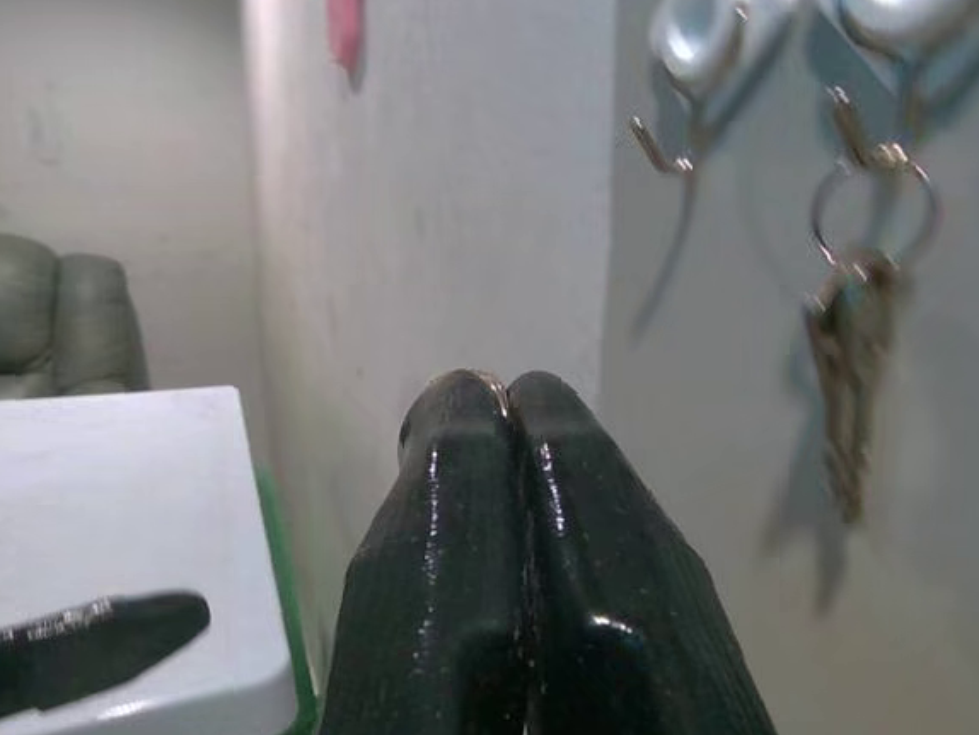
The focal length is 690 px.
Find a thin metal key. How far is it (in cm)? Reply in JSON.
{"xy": [848, 319], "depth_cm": 13.6}
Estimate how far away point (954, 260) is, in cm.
12.2
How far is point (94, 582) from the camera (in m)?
0.51
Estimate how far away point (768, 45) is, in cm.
16.2
